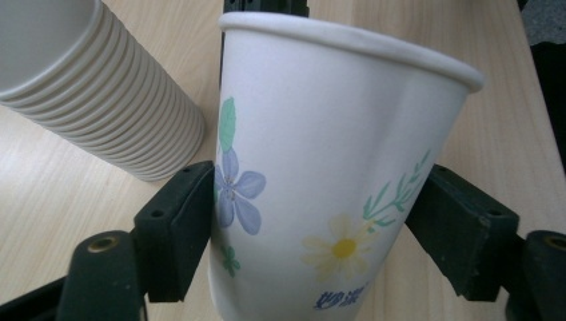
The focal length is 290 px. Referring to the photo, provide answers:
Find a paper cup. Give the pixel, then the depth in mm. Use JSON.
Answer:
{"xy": [321, 201], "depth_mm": 60}

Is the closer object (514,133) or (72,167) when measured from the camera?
(514,133)

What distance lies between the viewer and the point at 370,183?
60mm

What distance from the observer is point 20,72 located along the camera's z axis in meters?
0.121

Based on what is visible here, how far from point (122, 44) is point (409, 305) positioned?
0.193 meters

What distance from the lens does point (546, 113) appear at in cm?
15.9

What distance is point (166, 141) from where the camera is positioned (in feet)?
0.611

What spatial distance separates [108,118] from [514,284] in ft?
0.577

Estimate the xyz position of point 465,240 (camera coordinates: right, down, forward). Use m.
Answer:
(0.045, 0.020, 0.070)

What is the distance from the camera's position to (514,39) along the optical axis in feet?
0.598

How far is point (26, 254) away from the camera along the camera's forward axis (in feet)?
0.711

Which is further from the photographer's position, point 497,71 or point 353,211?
point 497,71

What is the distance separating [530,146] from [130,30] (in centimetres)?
38.1

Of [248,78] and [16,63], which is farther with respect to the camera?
[16,63]

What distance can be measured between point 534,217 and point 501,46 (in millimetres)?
112

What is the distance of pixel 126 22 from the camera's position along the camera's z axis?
1.118 feet

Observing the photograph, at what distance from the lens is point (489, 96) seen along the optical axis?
17.1 centimetres

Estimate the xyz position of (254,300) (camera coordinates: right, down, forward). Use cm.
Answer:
(-0.7, 3.6, 7.4)
